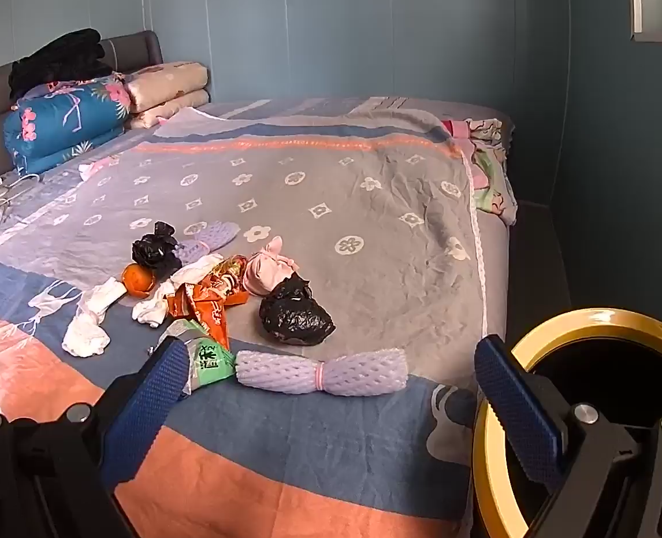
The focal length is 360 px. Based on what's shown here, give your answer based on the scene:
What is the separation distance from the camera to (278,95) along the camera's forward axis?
1.888 meters

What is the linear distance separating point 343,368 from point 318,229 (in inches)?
12.46

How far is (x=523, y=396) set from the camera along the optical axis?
79 mm

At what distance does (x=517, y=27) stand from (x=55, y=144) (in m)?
2.153

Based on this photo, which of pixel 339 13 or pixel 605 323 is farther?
pixel 339 13

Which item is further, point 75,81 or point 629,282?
point 75,81

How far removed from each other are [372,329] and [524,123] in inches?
61.13

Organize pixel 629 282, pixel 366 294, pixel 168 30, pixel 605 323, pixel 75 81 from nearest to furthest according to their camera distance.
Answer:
pixel 605 323
pixel 366 294
pixel 629 282
pixel 75 81
pixel 168 30

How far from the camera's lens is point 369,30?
1472mm

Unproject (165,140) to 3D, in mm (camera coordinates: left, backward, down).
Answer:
(573, -1070, -432)

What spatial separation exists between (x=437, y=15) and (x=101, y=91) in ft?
5.386

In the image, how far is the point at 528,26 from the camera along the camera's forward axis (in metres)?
1.137

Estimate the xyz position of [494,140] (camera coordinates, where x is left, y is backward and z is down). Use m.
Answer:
(-0.477, -0.902, -0.363)

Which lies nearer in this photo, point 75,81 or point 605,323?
point 605,323

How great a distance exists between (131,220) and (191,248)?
0.935 ft

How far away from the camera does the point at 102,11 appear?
62.30 inches

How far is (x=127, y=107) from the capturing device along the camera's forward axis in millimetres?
1423

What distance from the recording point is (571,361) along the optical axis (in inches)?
10.67

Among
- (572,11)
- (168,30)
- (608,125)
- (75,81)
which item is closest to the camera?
(608,125)

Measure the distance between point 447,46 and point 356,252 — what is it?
142.6 centimetres

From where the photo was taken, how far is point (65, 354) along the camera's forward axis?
1.130 ft

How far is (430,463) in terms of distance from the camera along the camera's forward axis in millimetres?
247

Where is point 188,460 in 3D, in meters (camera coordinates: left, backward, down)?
(0.120, -0.253, 0.166)
